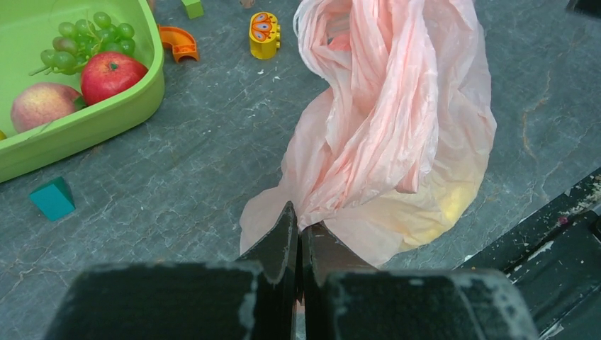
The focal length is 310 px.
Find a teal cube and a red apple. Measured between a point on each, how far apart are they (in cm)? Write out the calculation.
Teal cube: at (54, 198), depth ≈ 32.5 cm
Red apple: at (113, 74), depth ≈ 32.2 cm
Offset in the image plane ≈ 14.7 cm
Depth offset = 32.5 - 32.2 = 0.3 cm
Straight-line distance = sqrt(offset in the image plane^2 + depth offset^2) = sqrt(14.7^2 + 0.3^2) = 14.7 cm
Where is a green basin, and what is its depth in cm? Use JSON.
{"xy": [106, 120], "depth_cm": 32.3}
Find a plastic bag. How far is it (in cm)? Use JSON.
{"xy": [383, 142], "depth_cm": 11.6}
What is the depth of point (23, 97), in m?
0.303
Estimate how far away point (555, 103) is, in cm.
45.5
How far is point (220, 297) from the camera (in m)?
0.031
